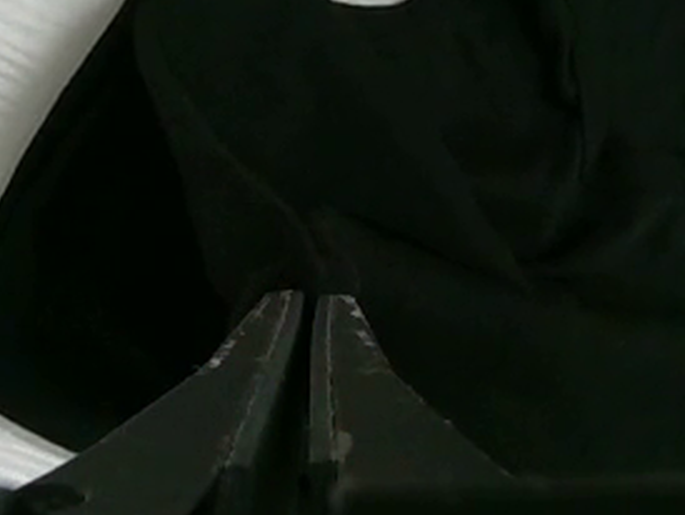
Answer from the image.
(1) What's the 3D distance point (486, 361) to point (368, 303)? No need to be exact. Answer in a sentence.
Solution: Taking depth into account, point (486, 361) and point (368, 303) are 5 centimetres apart.
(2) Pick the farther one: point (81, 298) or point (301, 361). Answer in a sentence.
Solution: Depth comparison of point (81, 298) and point (301, 361): the farther is point (81, 298).
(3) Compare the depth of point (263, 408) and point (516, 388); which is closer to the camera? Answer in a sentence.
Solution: In the depth comparison of point (263, 408) and point (516, 388), the closer one is point (263, 408).
